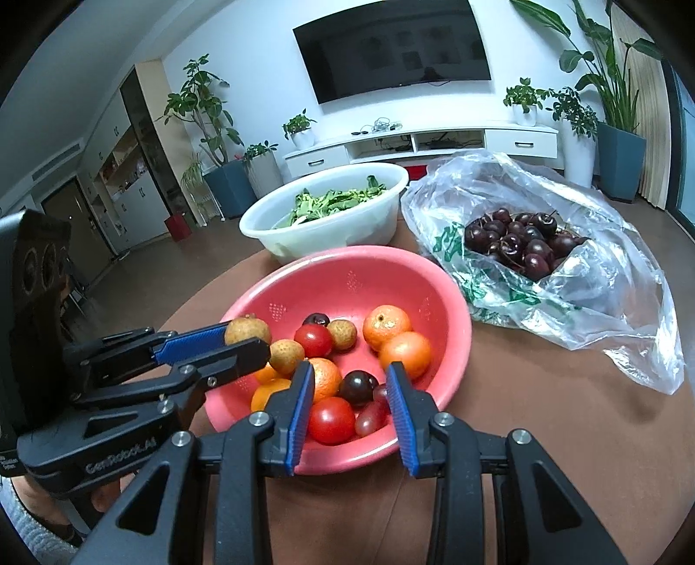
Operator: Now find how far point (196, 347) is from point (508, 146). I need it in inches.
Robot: 73.8in
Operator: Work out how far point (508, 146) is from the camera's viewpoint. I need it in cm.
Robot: 126.5cm
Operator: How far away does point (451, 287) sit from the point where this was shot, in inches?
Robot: 6.6in
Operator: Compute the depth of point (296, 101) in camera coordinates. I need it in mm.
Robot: 1703mm
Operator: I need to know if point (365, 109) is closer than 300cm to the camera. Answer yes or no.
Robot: Yes
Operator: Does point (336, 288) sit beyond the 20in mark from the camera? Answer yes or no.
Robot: No
